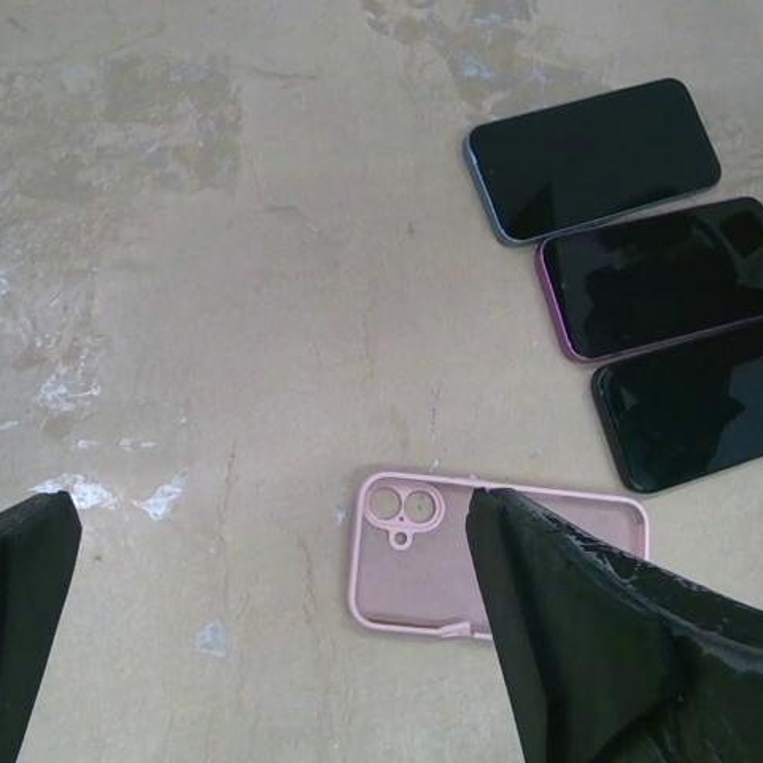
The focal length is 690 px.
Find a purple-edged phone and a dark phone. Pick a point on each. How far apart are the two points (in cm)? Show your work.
Purple-edged phone: pixel (641, 285), depth ≈ 37.0 cm
Dark phone: pixel (725, 398), depth ≈ 36.6 cm
Gap across the image ≈ 7.5 cm
Depth gap = 37.0 - 36.6 = 0.4 cm
Straight-line distance = sqrt(gap across the image^2 + depth gap^2) = sqrt(7.5^2 + 0.4^2) = 7.5 cm
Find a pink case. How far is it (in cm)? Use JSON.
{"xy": [412, 571], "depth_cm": 33.6}
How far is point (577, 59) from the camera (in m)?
0.40
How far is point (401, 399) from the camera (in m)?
0.35
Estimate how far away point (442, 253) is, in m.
0.37
